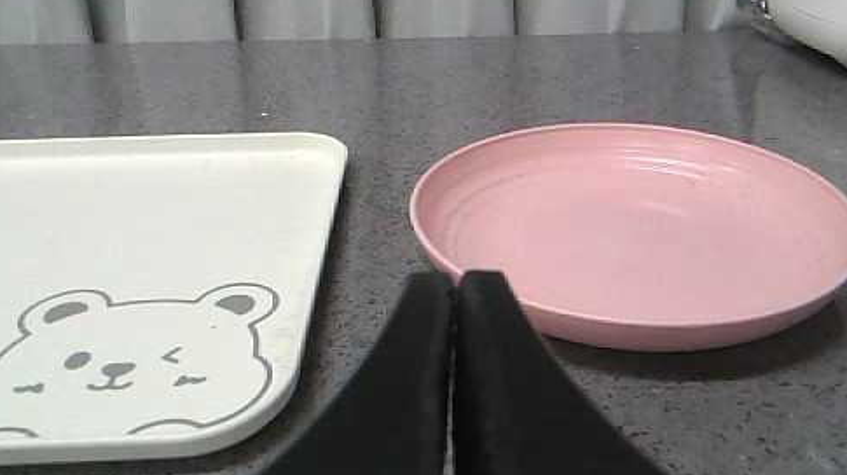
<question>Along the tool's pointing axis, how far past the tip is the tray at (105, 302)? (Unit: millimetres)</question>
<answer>Estimated 217 millimetres.</answer>
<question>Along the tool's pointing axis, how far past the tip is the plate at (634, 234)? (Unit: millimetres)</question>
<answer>Estimated 263 millimetres.</answer>
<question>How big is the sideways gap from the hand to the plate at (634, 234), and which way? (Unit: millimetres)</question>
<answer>Probably 87 millimetres right.</answer>
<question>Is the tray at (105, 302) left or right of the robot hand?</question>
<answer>It's left for the tray at (105, 302).</answer>
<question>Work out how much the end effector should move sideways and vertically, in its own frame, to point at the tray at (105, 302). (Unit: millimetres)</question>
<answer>You'd move 147 millimetres left and 134 millimetres down.</answer>
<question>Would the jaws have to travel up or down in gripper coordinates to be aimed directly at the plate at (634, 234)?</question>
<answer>It's down in the gripper's frame.</answer>
